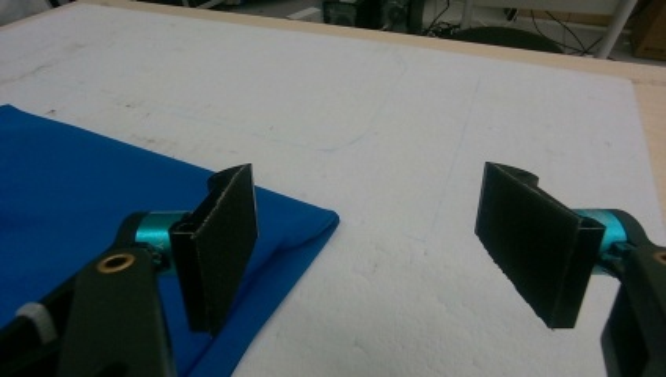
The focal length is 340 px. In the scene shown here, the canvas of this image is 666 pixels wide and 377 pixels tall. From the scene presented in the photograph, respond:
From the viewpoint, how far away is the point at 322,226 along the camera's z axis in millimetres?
200

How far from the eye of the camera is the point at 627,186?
8.56 inches

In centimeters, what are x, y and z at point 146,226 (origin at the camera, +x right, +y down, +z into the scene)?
(-4.3, 0.9, 7.9)

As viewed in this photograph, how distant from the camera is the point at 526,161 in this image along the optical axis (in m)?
0.239

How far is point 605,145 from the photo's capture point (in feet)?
0.806

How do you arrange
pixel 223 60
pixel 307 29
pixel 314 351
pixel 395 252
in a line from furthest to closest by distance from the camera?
pixel 307 29, pixel 223 60, pixel 395 252, pixel 314 351

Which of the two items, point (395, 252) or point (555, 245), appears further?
point (395, 252)

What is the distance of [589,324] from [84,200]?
30.6cm

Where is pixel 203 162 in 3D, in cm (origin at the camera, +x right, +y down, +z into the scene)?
(-9.9, -1.9, 26.1)

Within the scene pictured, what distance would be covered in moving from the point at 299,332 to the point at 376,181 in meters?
0.111

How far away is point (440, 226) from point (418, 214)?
15mm

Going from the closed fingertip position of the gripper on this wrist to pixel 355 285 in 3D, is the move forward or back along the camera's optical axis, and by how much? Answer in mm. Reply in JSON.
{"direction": "forward", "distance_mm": 69}

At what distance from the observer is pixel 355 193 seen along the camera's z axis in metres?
0.227

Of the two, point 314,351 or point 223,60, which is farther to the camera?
point 223,60

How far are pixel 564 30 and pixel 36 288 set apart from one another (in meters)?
2.377

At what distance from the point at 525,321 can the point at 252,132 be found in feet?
0.748

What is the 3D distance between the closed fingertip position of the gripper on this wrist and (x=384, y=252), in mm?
90

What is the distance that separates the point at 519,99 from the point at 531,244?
25.7 cm

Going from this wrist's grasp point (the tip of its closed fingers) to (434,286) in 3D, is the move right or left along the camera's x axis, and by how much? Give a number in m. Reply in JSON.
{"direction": "right", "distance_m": 0.044}

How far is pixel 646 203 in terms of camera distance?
207 millimetres

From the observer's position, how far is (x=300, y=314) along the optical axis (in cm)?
17.1

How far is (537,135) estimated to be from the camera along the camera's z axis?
25.8cm

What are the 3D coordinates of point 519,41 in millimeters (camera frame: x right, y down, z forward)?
(489, -384, 888)

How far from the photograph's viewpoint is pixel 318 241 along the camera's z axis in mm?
200

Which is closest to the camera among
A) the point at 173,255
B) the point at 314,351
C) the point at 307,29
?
the point at 173,255

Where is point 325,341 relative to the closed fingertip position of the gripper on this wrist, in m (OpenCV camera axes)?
(-0.012, 0.066, 0.049)

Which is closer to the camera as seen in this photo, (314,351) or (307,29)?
(314,351)
